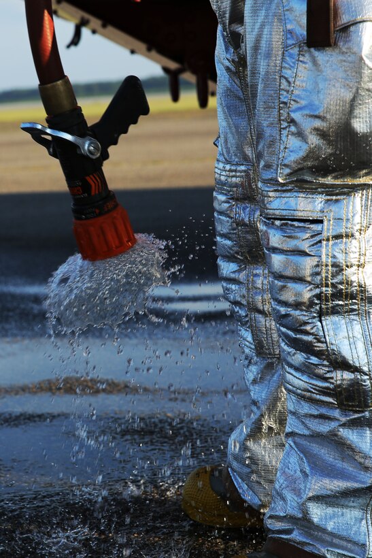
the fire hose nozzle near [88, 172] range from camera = 2.0m.
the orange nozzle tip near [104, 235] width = 0.1m.
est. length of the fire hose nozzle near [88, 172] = 0.3m.
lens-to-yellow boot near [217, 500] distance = 2.1m.
